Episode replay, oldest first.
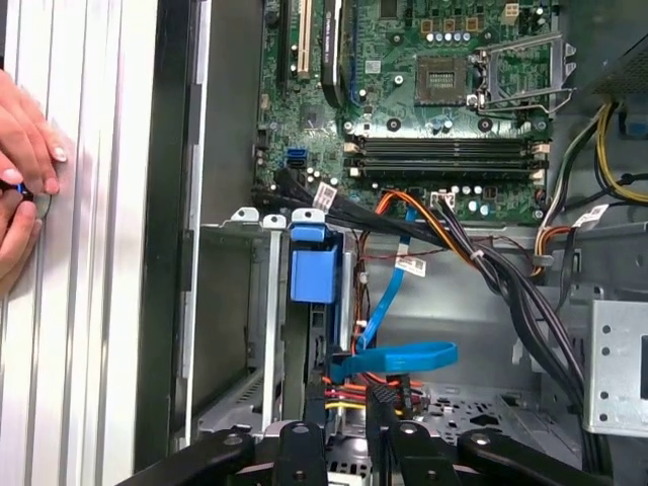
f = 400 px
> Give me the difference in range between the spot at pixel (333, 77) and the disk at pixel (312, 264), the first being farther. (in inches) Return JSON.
{"estimate_in": 3.0}
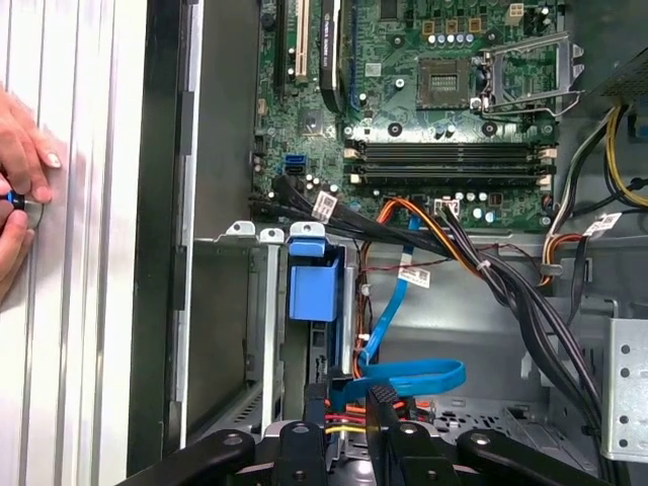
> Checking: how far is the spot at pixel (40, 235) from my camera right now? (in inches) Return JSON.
{"estimate_in": 16.0}
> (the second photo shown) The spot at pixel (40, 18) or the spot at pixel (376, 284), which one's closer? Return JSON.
{"estimate": "spot at pixel (376, 284)"}
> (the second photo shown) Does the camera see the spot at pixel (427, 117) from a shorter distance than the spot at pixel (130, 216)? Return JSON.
{"estimate": true}
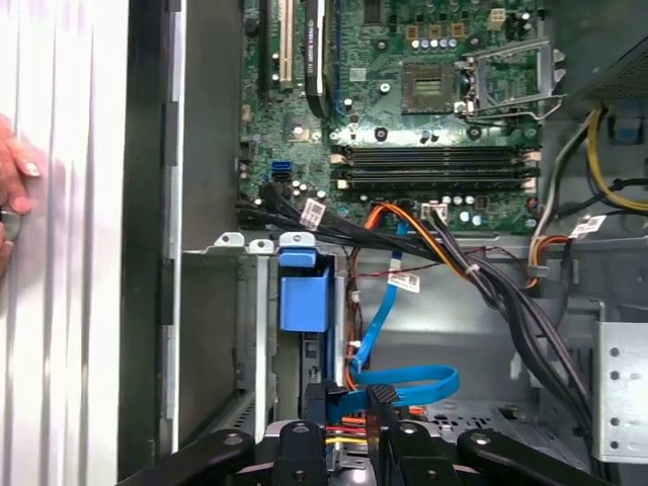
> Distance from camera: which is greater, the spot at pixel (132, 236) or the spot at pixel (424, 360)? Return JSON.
{"estimate": "spot at pixel (424, 360)"}
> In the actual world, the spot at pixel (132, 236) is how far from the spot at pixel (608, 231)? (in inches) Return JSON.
{"estimate_in": 10.5}
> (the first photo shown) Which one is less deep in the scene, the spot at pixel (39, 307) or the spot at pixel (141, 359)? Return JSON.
{"estimate": "spot at pixel (141, 359)"}
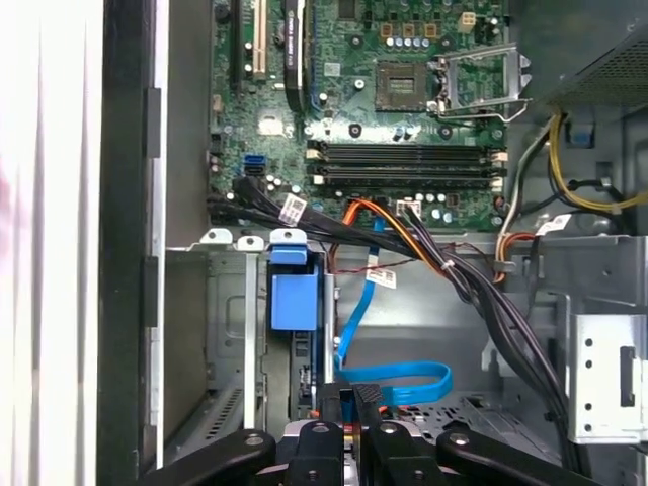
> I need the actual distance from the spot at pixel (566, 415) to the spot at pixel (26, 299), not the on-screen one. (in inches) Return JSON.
{"estimate_in": 16.5}
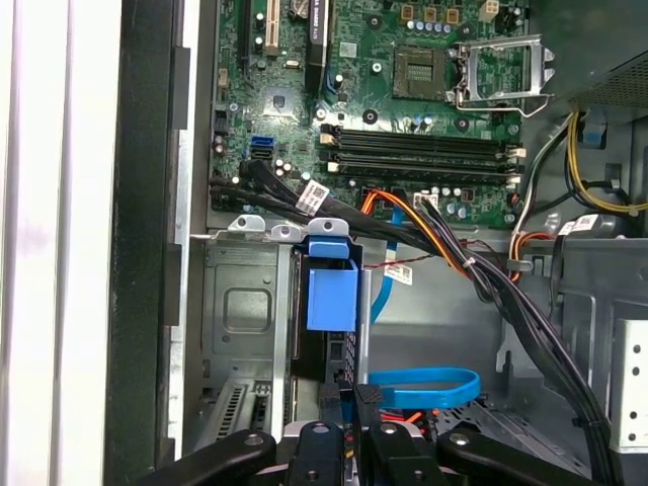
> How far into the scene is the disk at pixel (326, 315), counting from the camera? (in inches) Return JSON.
{"estimate_in": 6.8}
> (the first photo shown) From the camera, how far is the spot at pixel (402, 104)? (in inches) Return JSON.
{"estimate_in": 13.6}
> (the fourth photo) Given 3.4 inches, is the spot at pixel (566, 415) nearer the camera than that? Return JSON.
{"estimate": false}
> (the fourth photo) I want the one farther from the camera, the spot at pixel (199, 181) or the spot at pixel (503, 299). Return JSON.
{"estimate": "spot at pixel (199, 181)"}
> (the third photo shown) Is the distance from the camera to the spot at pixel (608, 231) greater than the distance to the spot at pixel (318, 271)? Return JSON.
{"estimate": true}
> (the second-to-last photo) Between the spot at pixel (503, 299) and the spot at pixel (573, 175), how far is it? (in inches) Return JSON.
{"estimate_in": 6.4}
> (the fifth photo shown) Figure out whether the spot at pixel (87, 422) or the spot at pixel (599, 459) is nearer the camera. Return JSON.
{"estimate": "spot at pixel (599, 459)"}
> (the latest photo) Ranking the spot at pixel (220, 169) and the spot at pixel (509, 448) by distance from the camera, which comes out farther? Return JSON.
{"estimate": "spot at pixel (220, 169)"}
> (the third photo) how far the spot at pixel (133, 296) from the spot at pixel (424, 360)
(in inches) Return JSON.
{"estimate_in": 9.7}
